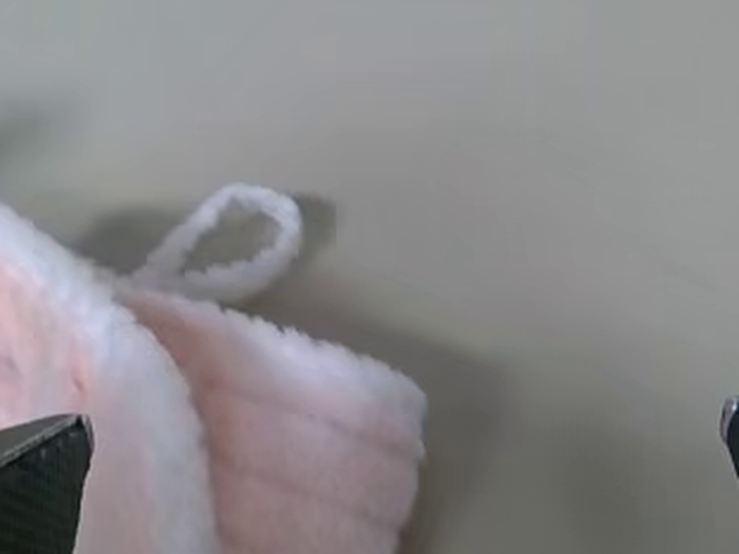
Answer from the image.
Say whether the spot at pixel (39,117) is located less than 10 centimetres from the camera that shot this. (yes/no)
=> No
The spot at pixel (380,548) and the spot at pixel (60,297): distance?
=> 6.4 centimetres
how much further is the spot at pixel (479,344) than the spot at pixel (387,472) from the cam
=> 2.9 centimetres
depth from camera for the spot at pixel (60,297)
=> 14.7 centimetres
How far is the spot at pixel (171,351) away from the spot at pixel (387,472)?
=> 4.4 centimetres
